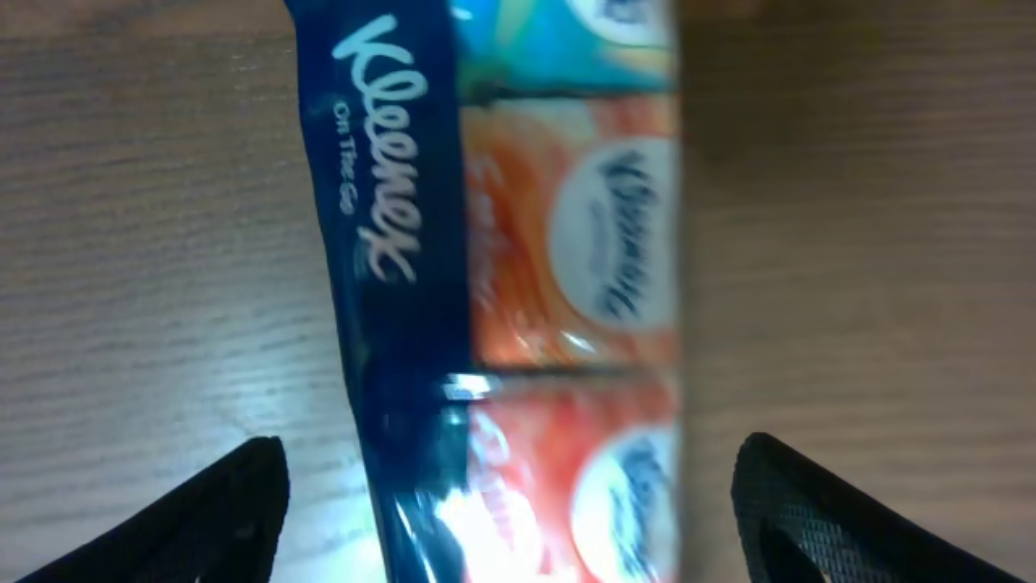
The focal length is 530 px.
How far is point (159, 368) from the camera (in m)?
0.160
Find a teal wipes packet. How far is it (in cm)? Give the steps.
Position in the image: (541, 46)
Edge pixels: (458, 47), (673, 42)
Size in the image = √((673 - 458)² + (47 - 42)²) = 215 px
Actual size ≈ 3.8 cm
Distance from the camera = focal length · actual size / size in the image = 530 · 3.8 / 215 = 9.4 cm
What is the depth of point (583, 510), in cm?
10.5
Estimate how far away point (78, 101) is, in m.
0.143
